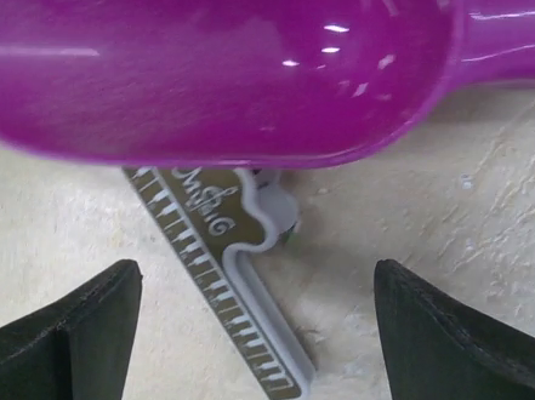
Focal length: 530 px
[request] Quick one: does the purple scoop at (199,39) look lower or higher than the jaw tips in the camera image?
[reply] higher
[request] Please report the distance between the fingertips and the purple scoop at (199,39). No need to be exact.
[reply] 0.06m
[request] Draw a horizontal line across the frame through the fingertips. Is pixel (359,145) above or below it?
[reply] above
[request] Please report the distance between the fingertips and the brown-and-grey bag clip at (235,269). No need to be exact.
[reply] 0.03m
